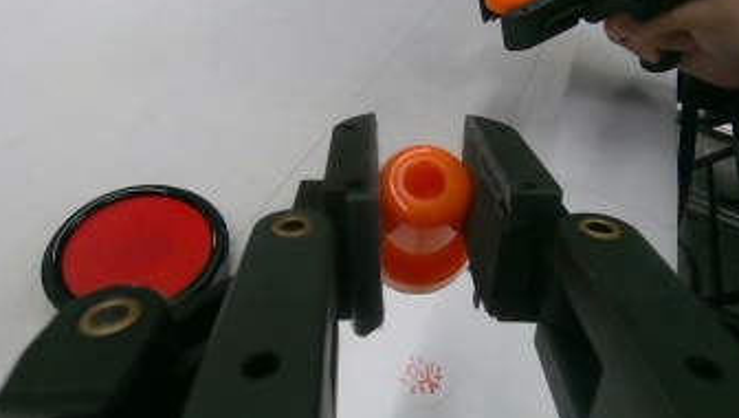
Which one is closer to the lens, the spot at (95,234) or the spot at (568,342), in this image? -> spot at (568,342)
Which one is closer to the lens, the spot at (480,315) or the spot at (236,36), in this image? -> spot at (480,315)
Which one is closer to the lens, the spot at (586,53) or the spot at (579,298), in this image? -> spot at (579,298)
